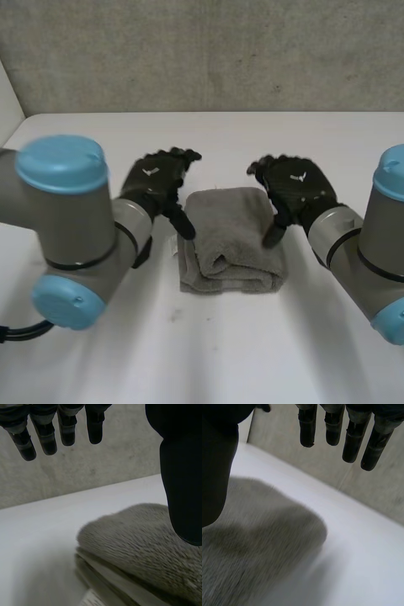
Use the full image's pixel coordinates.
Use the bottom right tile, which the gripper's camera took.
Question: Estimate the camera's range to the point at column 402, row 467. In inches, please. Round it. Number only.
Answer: 22

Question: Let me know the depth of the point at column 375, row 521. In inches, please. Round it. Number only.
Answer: 22

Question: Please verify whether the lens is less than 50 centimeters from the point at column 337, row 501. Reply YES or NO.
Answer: NO

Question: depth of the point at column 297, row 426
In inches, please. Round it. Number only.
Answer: 29

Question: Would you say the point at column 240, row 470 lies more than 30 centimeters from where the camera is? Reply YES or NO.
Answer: YES

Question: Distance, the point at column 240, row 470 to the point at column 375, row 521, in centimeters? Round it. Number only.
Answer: 49

